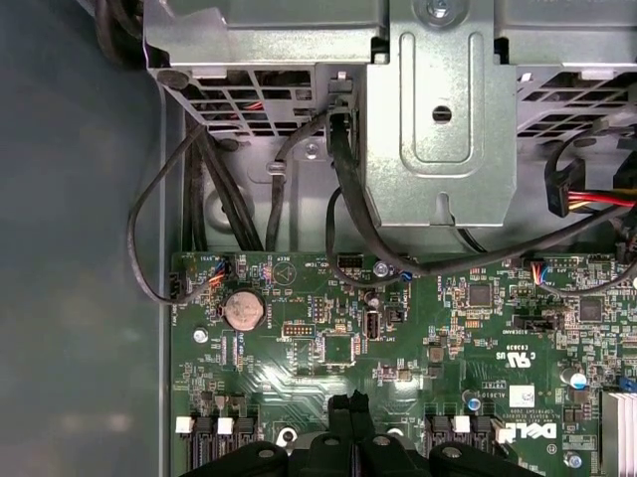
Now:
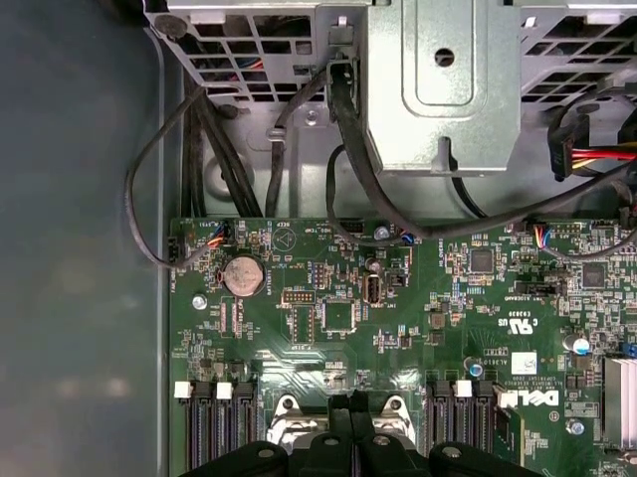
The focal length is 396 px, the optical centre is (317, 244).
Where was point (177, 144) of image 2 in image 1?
[178, 178]
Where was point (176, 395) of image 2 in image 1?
[178, 430]
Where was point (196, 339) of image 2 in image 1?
[197, 372]
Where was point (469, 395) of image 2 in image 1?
[467, 430]
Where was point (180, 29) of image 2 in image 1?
[182, 82]
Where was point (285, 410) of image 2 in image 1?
[285, 443]
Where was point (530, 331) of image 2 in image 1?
[527, 364]
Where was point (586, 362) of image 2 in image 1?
[584, 395]
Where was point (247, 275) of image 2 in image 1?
[248, 310]
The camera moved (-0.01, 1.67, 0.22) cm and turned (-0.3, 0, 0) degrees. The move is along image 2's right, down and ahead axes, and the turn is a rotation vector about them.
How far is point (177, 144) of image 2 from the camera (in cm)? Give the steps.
In image 1: (178, 178)
Lens distortion: small
Without the rotation = (178, 178) rotated by (0.3, 0, 0) degrees = (178, 176)
Parallax in y = 176 - 144 = 32 px
Pixels from centre = 176 - 244 = -68 px
Depth = (focal length × move down - pixels from centre × move ahead) / parallax = (396 × 1.67 - (-68) × 0.22) / 32 = (661.32 - (-14.96)) / 32 = 676.28 / 32 = 21.1 cm
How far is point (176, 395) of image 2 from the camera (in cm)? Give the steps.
In image 1: (178, 430)
Lens distortion: small
Without the rotation = (178, 430) rotated by (0.3, 0, 0) degrees = (178, 427)
Parallax in y = 427 - 395 = 32 px
Pixels from centre = 427 - 244 = 183 px
Depth = (focal length × move down - pixels from centre × move ahead) / parallax = (396 × 1.67 - 183 × 0.22) / 32 = (661.32 - 40.26) / 32 = 621.06 / 32 = 19.4 cm
